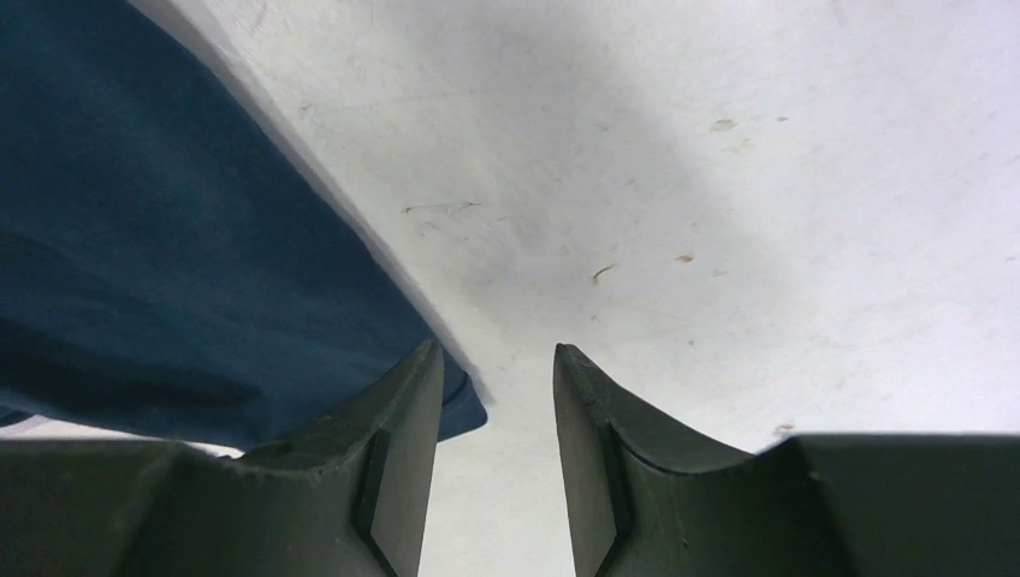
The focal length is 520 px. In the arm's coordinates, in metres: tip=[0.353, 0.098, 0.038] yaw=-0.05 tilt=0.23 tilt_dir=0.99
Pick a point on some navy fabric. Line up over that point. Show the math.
Navy fabric: at (207, 313)
Spot straight below the gripper: (486, 289)
Offset right in the image ~ -0.083 m
Offset up in the image ~ 0.006 m, after correcting for the viewing angle (in raw pixels, the point is below the landing spot)
Image right, in the arm's axes = (cos(yaw), sin(yaw)) = (cos(-0.05), sin(-0.05)) = (0.999, -0.050)
Image up, in the arm's axes = (-sin(yaw), cos(yaw)) = (0.050, 0.999)
Move = offset right * image right + offset up * image up = -0.083 * (0.999, -0.050) + 0.006 * (0.050, 0.999) = (-0.083, 0.010) m
New position = tip + move = (0.353, 0.098) + (-0.083, 0.010) = (0.270, 0.108) m
Length of the move = sqrt((-0.083)**2 + 0.010**2) = 0.084 m
Lined up before the move (within 0.02 m)? 0.084 >= 0.02, so no
